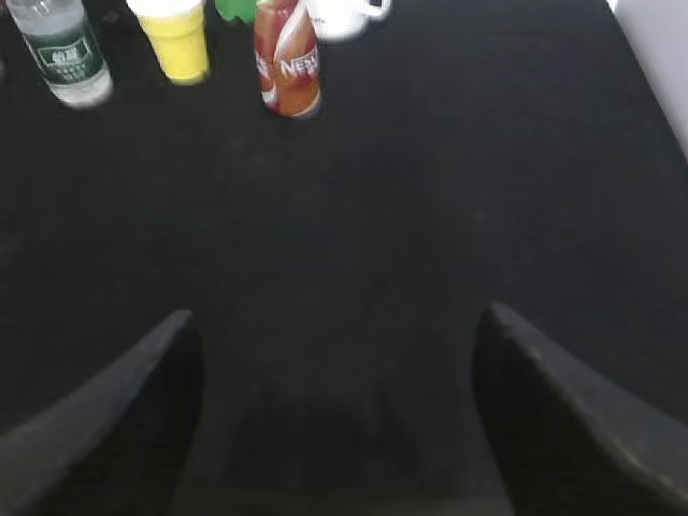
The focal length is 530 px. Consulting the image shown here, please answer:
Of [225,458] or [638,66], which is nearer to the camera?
[225,458]

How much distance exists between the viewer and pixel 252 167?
46.5cm

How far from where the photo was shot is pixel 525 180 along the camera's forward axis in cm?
45.0

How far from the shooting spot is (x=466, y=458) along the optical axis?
0.321m

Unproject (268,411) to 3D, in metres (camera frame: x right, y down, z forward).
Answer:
(-0.050, 0.111, 0.340)

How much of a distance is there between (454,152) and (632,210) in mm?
151

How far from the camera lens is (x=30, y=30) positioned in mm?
441

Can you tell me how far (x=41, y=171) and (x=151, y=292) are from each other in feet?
0.567

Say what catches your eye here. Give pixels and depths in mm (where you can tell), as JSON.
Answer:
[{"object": "water bottle", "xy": [65, 48]}, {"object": "yellow cup", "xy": [176, 38], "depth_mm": 488}, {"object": "coffee", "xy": [286, 65], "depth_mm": 434}]

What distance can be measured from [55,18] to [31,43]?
34mm

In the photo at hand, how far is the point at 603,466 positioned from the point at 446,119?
1.489 ft

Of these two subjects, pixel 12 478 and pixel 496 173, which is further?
pixel 496 173

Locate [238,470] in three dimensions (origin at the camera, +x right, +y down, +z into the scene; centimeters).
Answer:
(-6.5, 13.9, 31.9)

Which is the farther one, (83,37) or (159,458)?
(83,37)

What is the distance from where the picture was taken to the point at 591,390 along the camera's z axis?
0.270 ft

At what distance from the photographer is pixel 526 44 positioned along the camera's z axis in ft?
1.839

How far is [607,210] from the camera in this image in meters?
0.430

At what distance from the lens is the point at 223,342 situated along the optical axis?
36.8cm
